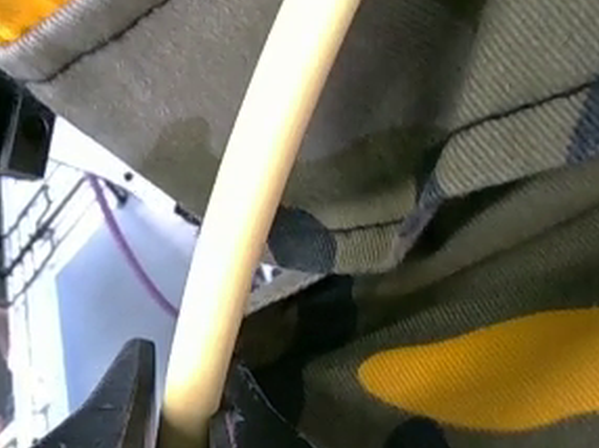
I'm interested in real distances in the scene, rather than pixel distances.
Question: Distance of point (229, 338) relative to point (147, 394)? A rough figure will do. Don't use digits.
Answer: Two centimetres.

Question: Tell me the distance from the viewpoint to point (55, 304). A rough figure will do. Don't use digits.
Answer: One hundred two centimetres.

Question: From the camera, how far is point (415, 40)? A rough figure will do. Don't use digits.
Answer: Eleven centimetres.

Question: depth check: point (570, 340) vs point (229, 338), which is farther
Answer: Point (570, 340).

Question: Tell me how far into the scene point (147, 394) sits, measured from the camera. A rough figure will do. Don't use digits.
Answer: Twelve centimetres.

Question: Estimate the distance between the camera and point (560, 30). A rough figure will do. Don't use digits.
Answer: Ten centimetres.

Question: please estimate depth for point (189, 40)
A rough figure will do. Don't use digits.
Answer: Eleven centimetres.

